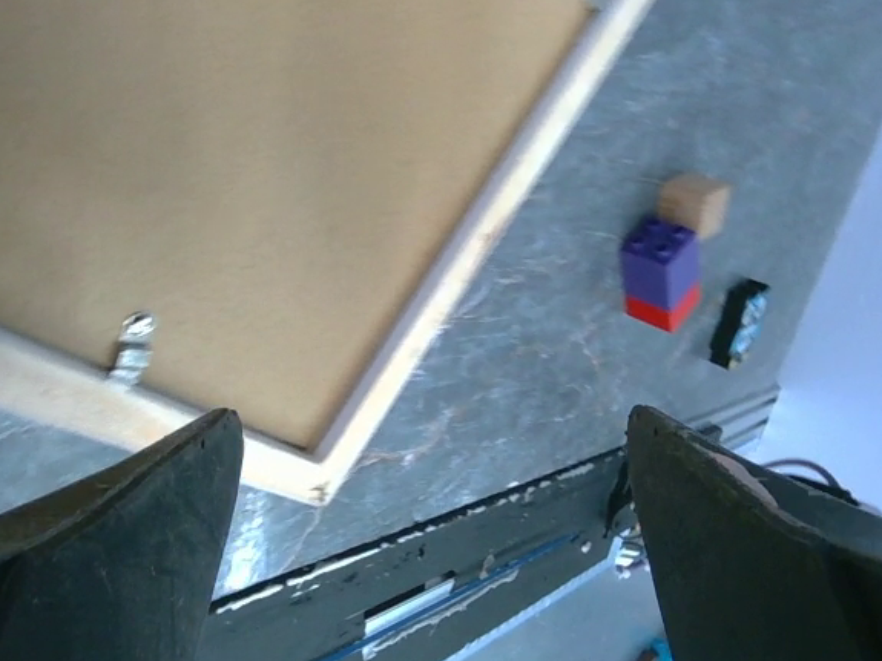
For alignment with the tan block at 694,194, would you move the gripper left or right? right
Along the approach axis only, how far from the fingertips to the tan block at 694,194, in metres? 0.216 metres
